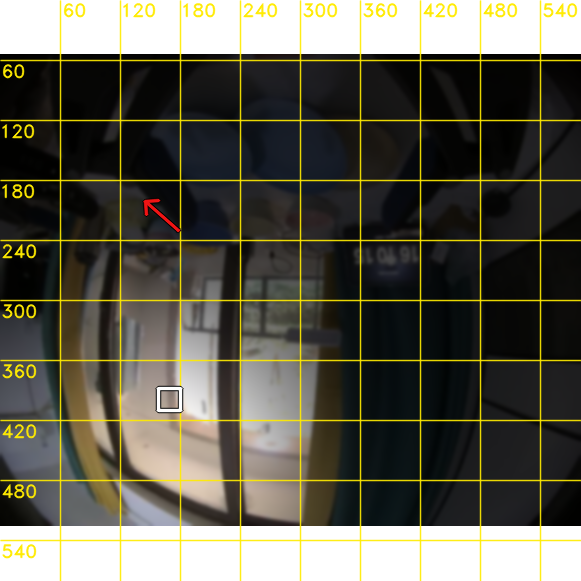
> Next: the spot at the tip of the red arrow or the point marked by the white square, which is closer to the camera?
the spot at the tip of the red arrow
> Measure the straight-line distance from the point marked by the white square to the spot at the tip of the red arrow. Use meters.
~2.474 m
